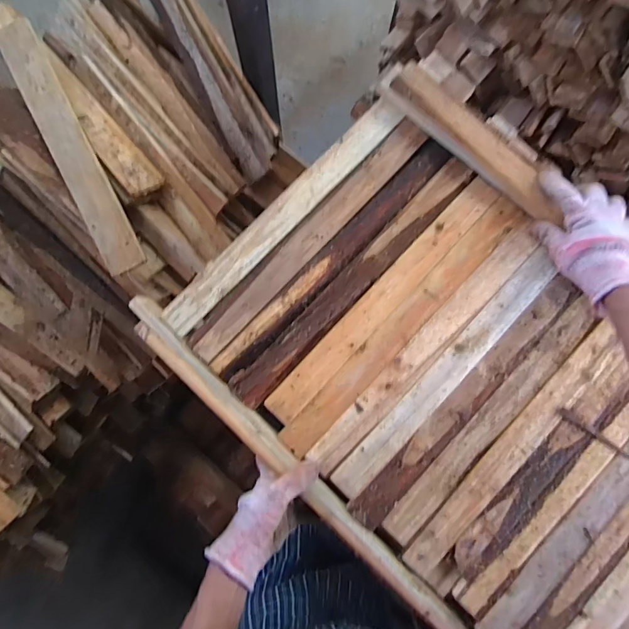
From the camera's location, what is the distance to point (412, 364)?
0.505 meters

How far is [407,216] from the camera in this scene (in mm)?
528

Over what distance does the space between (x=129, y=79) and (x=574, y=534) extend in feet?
3.485

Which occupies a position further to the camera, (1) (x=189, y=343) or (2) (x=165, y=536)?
(2) (x=165, y=536)

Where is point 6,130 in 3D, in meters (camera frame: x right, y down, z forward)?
(-0.560, -0.335, 0.726)

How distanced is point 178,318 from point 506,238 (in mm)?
440

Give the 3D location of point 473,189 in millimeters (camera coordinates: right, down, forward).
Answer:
(212, -167, 535)

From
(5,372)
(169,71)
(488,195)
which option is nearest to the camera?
(488,195)

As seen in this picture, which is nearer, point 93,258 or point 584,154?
point 93,258

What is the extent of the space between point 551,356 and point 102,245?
2.426 feet

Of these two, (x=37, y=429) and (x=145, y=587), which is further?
(x=145, y=587)

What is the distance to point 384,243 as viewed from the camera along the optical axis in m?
0.521

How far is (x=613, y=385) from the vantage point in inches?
20.02

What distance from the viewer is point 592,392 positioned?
50.6 cm

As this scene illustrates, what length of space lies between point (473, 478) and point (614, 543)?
0.189 metres

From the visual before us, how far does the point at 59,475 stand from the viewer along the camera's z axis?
1217mm

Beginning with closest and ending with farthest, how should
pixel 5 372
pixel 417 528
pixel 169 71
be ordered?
pixel 417 528 → pixel 169 71 → pixel 5 372

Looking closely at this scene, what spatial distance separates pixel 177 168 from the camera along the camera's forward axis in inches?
29.62

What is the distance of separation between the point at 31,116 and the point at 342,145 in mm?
608

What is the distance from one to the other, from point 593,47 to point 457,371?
0.914 m

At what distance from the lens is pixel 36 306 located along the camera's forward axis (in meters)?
1.014

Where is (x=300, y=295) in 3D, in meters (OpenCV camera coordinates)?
(-0.018, -0.025, 0.515)

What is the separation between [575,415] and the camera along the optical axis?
0.499m
